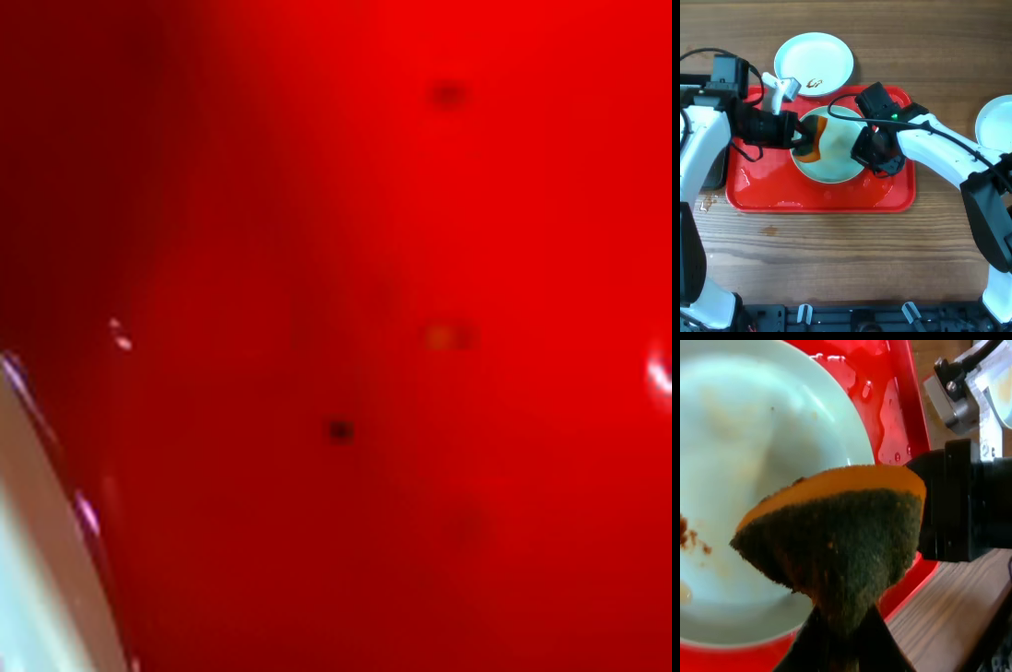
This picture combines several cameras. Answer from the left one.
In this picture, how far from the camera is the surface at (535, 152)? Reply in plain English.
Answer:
Measured from the camera, the surface at (535, 152) is 70 mm away.
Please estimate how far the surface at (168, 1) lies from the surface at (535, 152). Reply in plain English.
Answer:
Between the surface at (168, 1) and the surface at (535, 152), the distance is 21 mm.
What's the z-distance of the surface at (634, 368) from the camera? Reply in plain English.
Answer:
The surface at (634, 368) lies at roughly 74 mm from the camera.
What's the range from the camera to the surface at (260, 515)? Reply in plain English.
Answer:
The distance between the lens and the surface at (260, 515) is 82 mm.
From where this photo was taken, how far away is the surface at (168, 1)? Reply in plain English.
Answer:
Relative to the camera, the surface at (168, 1) sits at a depth of 70 mm.
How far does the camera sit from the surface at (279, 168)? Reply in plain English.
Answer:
The depth of the surface at (279, 168) is 73 mm.
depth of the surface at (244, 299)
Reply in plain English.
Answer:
The estimated depth of the surface at (244, 299) from the camera is 76 mm.
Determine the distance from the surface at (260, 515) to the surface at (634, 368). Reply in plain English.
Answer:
The distance from the surface at (260, 515) to the surface at (634, 368) is 24 mm.
